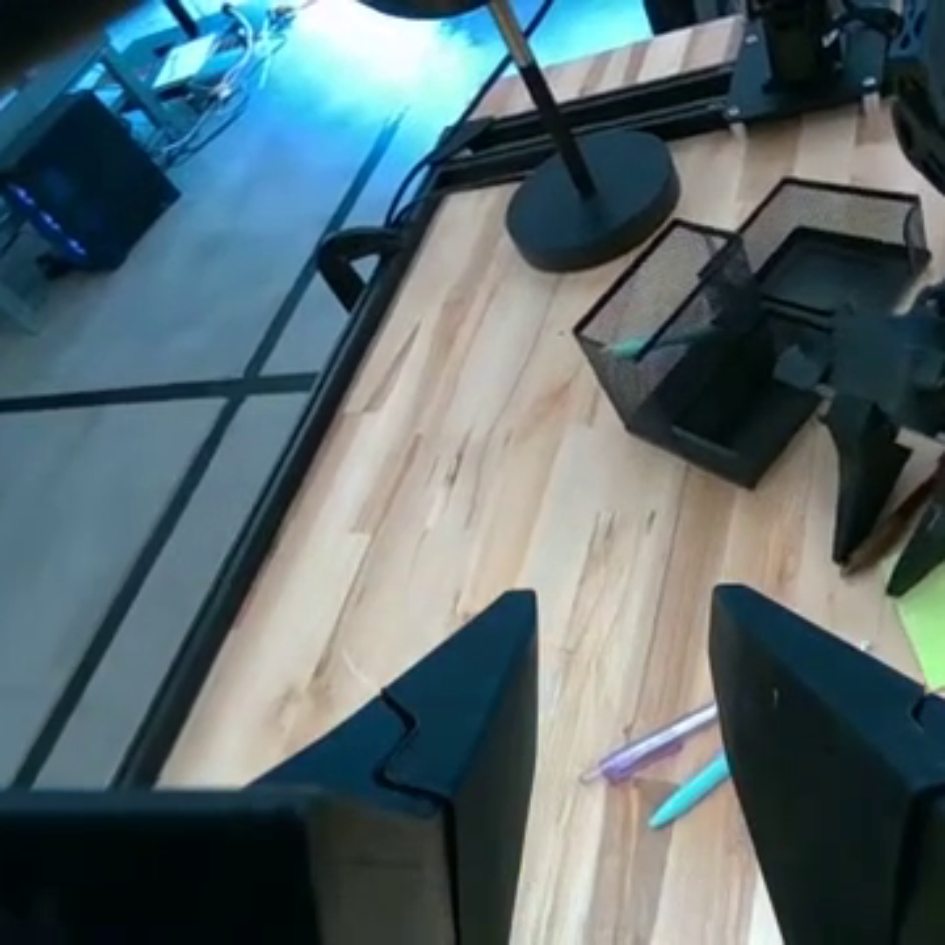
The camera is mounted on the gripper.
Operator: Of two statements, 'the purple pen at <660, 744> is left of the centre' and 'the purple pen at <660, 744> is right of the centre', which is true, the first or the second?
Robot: the second
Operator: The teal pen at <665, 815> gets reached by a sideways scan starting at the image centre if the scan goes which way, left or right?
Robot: right
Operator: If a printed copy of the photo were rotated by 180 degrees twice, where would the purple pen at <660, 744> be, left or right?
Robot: right
